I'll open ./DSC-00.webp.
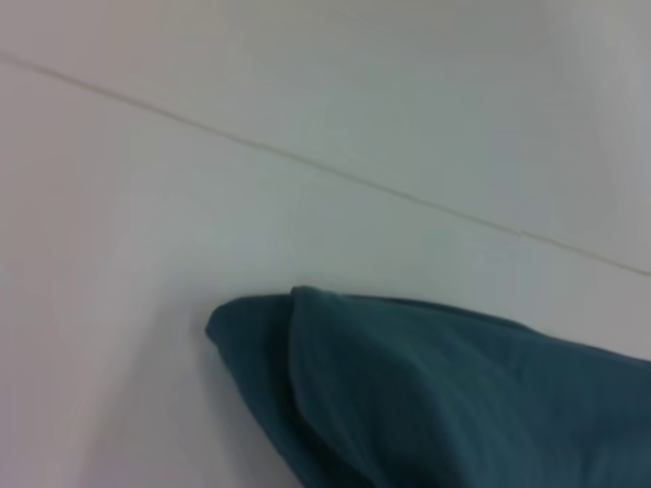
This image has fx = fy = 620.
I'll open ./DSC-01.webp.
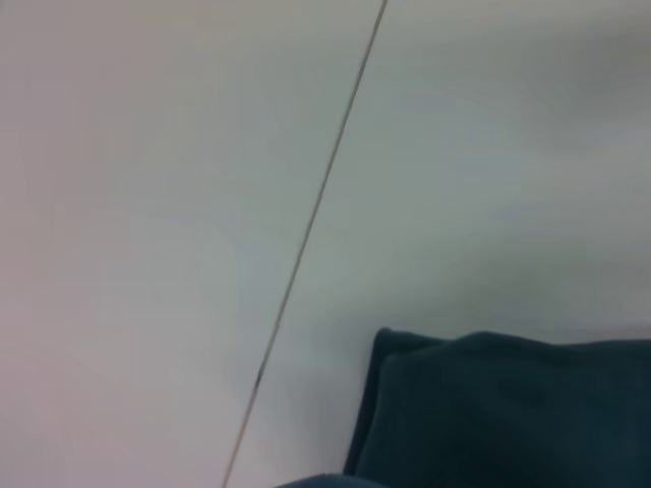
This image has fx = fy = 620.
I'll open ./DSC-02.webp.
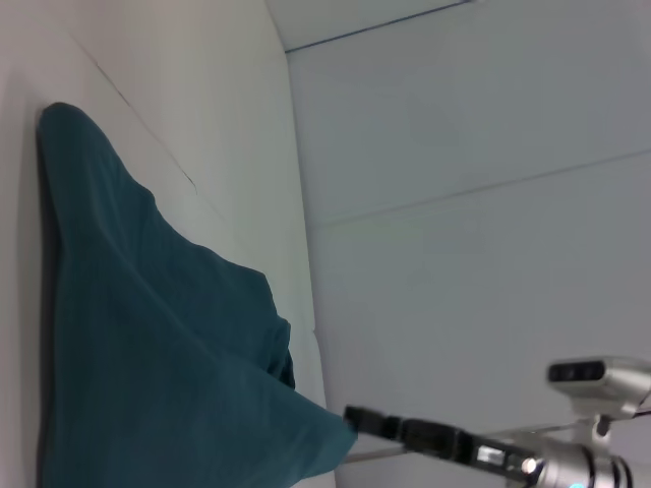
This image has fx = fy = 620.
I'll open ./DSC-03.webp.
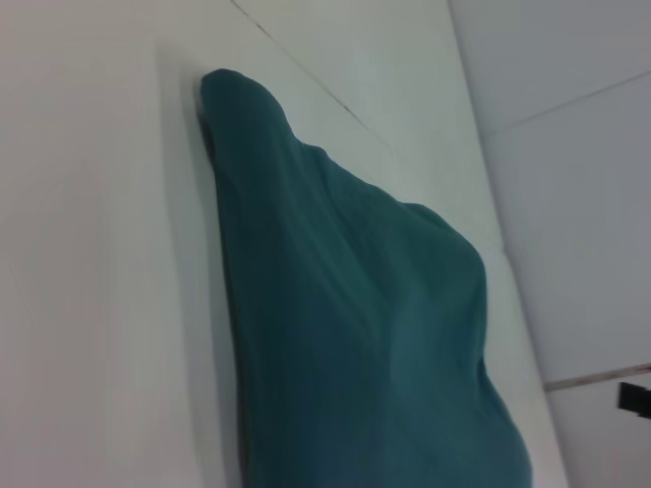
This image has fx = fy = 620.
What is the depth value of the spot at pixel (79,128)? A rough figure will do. Roughly 240mm.
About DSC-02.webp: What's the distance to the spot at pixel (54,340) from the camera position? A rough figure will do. Roughly 309mm.
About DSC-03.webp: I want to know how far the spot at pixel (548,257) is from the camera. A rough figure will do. Roughly 830mm.
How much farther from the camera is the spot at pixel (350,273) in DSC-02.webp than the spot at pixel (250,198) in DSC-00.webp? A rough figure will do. 666mm.
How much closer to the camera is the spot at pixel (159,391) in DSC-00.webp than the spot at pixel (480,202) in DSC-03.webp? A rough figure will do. 578mm.
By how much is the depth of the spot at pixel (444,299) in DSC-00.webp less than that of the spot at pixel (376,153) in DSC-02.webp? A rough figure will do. 719mm.
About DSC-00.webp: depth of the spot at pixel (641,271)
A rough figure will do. Roughly 442mm.
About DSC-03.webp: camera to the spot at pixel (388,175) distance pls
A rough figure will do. Roughly 533mm.
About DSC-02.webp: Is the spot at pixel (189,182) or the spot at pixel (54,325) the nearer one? The spot at pixel (54,325).
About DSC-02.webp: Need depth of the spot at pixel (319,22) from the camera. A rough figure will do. Roughly 1127mm.
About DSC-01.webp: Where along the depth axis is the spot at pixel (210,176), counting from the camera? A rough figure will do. Roughly 522mm.
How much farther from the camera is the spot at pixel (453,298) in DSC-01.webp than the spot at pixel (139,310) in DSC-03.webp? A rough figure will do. 141mm.
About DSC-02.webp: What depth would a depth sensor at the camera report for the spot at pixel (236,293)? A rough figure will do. Roughly 566mm.
